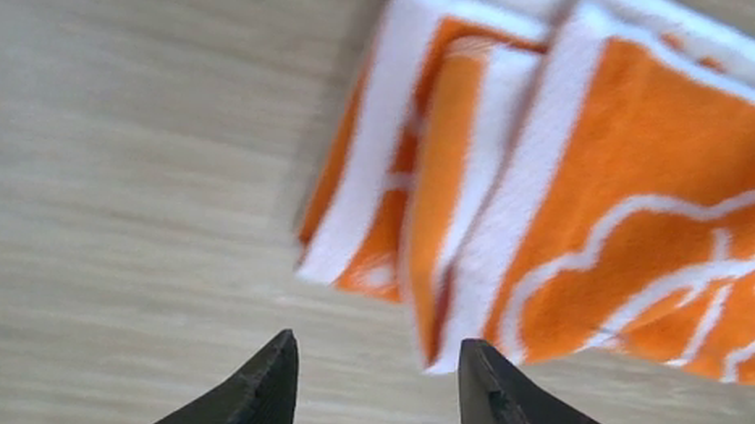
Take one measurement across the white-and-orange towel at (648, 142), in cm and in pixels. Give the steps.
Actual size ≈ 12.8 cm
Opposite edges: (555, 356), (703, 16)
Size in the image = sqrt((703 - 555)^2 + (356 - 16)^2) = 371 px
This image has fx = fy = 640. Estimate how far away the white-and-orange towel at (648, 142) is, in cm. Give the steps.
Distance = focal length * actual size / size in the image = 640 * 12.8 / 371 = 22.1 cm
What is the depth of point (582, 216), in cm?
21.6
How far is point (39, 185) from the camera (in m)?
0.21
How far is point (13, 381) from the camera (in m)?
0.24
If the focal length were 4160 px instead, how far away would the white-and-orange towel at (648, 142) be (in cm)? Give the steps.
Distance = focal length * actual size / size in the image = 4160 * 12.8 / 371 = 143.5 cm
